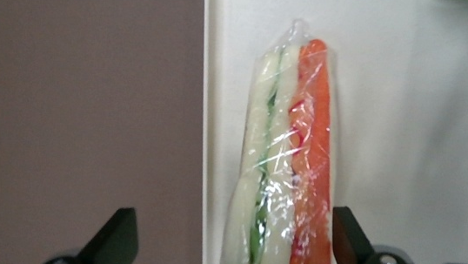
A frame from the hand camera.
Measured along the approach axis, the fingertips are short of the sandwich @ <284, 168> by 1.7cm.
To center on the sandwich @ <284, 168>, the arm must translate right.
